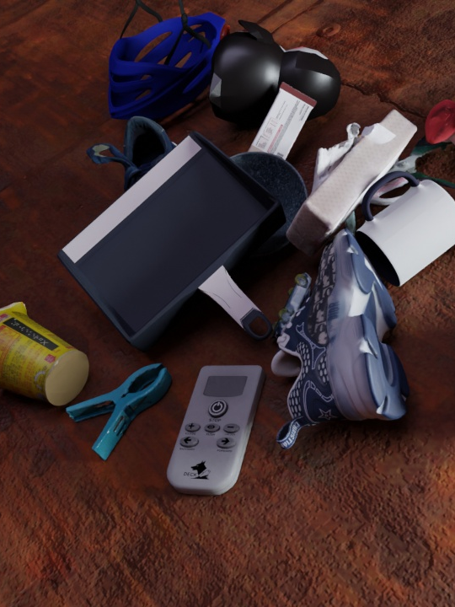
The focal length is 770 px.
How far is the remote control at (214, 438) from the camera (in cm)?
80.5
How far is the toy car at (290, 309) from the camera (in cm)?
87.5
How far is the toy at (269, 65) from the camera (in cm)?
111.5
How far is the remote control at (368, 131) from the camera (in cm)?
104.1
